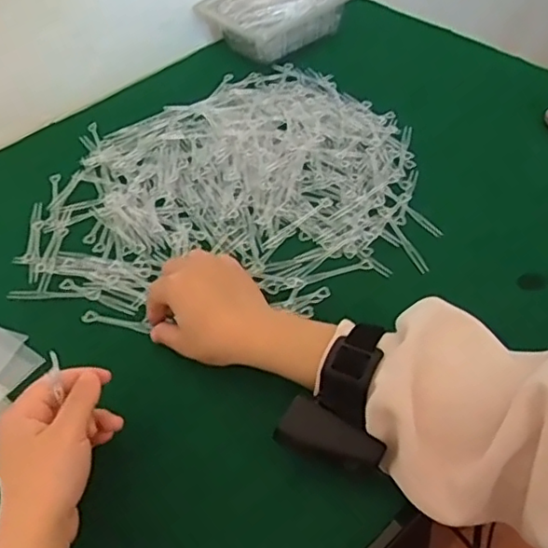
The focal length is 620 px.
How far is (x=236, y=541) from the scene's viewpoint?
0.496 metres

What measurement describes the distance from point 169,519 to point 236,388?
4.56 inches

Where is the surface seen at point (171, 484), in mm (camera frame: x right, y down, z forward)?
(-82, 170, 505)

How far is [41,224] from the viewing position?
0.645 m

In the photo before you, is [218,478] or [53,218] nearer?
[218,478]

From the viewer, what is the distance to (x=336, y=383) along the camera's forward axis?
41.9 cm

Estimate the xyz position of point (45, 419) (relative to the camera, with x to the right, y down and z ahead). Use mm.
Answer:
(-148, 96, 418)

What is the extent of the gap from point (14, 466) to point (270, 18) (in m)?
0.589

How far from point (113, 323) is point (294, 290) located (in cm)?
15.7

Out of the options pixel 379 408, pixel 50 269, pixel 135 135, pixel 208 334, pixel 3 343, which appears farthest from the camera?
pixel 135 135

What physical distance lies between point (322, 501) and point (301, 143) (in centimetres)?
36.9

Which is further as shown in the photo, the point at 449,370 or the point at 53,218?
the point at 53,218

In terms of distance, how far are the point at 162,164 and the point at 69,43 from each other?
0.722 ft

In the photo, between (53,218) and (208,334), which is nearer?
(208,334)

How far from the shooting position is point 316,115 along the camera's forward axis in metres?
0.696

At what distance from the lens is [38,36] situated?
763mm

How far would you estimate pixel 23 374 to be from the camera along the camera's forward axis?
521mm

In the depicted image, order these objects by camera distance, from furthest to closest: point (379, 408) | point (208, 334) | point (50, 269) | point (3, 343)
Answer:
1. point (50, 269)
2. point (3, 343)
3. point (208, 334)
4. point (379, 408)

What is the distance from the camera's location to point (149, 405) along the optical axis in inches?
20.19

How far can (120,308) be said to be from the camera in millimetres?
555

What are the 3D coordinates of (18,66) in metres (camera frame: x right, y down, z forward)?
(-0.298, -0.242, 0.764)

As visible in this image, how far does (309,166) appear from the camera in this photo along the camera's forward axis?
25.53 inches

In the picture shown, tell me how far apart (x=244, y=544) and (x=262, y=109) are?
18.08 inches
